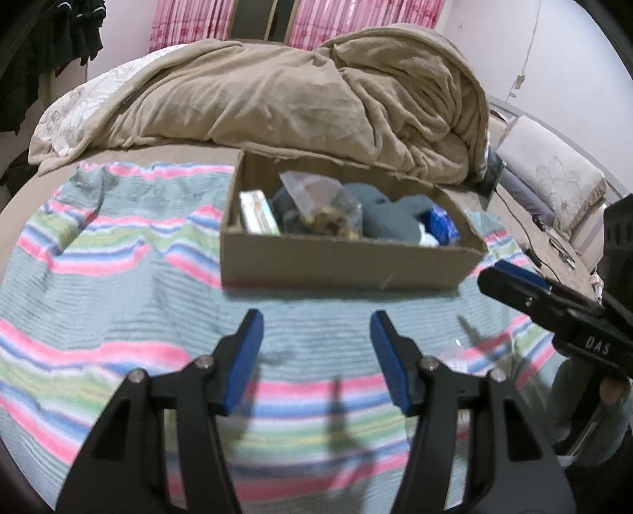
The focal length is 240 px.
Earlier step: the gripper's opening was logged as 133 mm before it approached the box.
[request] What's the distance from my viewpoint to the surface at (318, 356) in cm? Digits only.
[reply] 17.2
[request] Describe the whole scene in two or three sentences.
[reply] A cardboard box holding a few small items sits on a striped cloth spread over a bed. A beige duvet is heaped behind it, with pink curtains in the background and a pillow to the right. Black gripper jaws with blue tips reach in from the bottom, and another gripper is visible at the right edge.
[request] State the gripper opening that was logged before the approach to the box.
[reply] The logged gripper opening was 133 mm.
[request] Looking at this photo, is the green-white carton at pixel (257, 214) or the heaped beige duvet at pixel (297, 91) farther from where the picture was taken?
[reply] heaped beige duvet
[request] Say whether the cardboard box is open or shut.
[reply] The cardboard box is open at the top.
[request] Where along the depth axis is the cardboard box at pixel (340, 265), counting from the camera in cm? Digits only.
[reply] 18.4
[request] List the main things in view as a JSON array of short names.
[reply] ["cardboard box", "striped cloth", "beige duvet", "pillow", "pink curtains", "clear plastic bag", "small carton", "grey fabric items", "blue packet", "dark hanging clothes", "black grippers with blue tips"]
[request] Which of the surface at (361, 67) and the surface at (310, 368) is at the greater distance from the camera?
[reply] surface at (361, 67)
